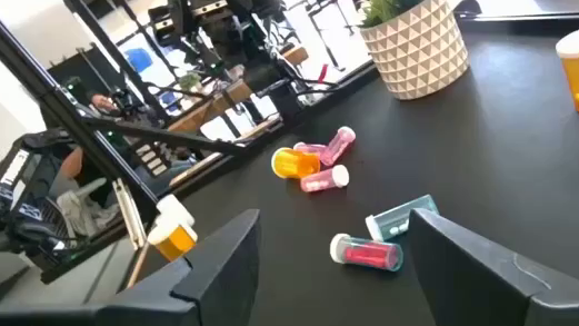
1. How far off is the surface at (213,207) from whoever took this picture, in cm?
64.7 cm
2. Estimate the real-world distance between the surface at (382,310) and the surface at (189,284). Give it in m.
0.243 m
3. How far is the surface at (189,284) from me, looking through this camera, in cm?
6.5 cm
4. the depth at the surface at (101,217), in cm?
94.1 cm
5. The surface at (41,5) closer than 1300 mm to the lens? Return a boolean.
false
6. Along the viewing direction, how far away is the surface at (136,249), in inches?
27.2 in
